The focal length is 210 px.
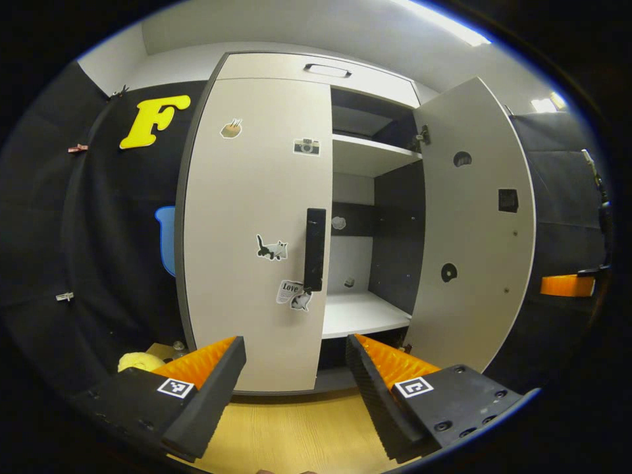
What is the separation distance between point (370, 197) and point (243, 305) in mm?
531

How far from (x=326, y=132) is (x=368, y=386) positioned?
15.50 inches

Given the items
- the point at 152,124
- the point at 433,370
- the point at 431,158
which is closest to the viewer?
the point at 433,370

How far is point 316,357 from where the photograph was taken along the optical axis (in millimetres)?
365

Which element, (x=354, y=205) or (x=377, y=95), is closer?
(x=377, y=95)

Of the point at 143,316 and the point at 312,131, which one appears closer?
the point at 312,131

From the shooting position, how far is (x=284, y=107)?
315 mm

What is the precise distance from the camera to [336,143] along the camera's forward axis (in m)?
0.40

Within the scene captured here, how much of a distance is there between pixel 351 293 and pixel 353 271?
0.264 feet

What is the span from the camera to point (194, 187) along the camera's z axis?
0.942 ft

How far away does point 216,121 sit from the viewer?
11.31 inches

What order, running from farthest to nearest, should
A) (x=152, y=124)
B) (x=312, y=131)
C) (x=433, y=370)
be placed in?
(x=152, y=124) → (x=312, y=131) → (x=433, y=370)

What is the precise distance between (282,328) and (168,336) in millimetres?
677

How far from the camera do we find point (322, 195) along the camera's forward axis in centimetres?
34.0

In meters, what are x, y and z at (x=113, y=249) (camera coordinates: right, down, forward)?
(-0.746, 0.050, 0.510)

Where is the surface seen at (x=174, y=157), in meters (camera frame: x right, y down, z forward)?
(-0.496, -0.330, 0.580)

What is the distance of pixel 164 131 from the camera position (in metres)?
0.55

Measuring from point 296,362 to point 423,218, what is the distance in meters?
0.44

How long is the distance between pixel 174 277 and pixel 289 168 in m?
0.63

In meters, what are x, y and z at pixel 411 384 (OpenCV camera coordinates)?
(0.045, 0.073, 0.064)

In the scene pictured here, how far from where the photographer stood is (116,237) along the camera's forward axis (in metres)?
0.51

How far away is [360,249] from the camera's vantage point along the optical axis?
667 mm
